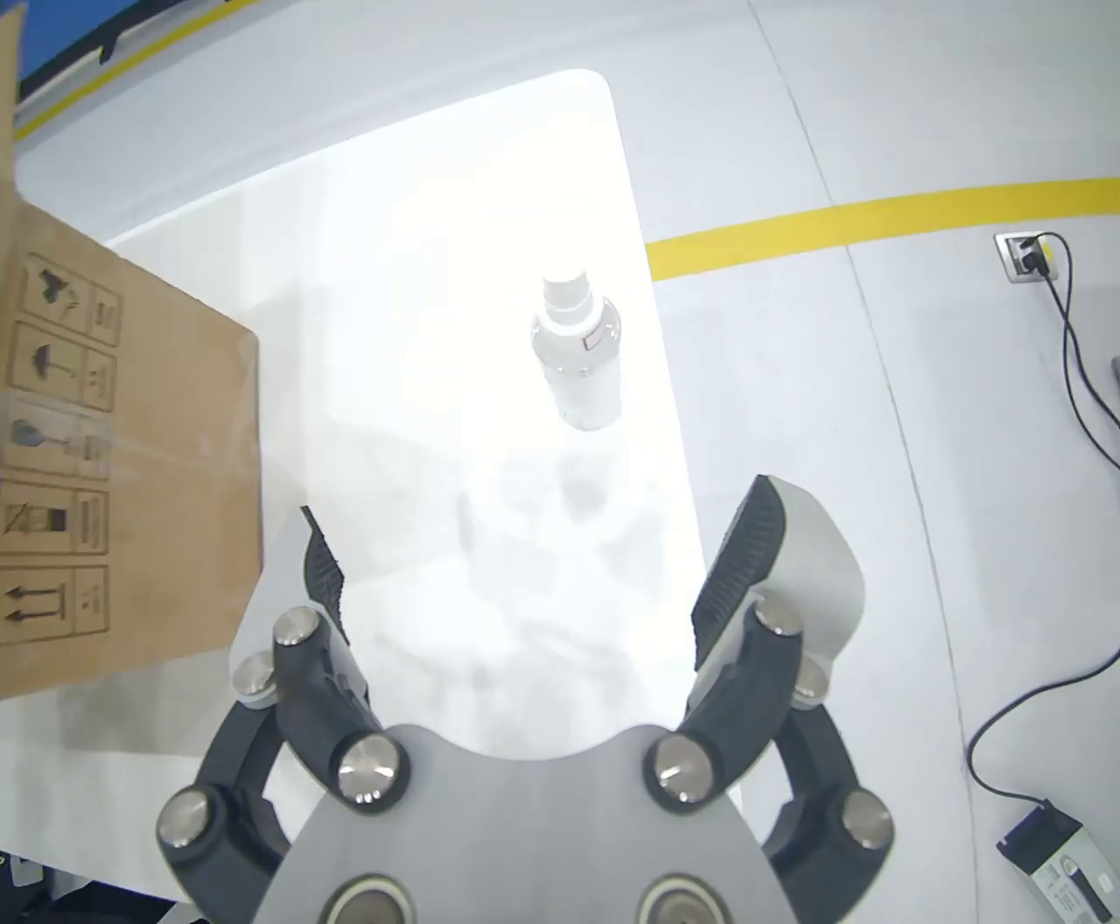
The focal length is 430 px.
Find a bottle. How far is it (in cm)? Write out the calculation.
Location: (576, 348)
Edge pixels: (534, 350), (619, 349)
Size in pixels = √((619 − 534)² + (350 − 349)²) = 85 px
Physical size ≈ 3.7 cm
Distance from the camera = focal length × physical size / size in pixels = 430 × 3.7 / 85 = 18.7 cm
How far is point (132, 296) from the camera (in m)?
0.232
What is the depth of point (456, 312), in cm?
29.8
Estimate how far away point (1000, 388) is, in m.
0.739
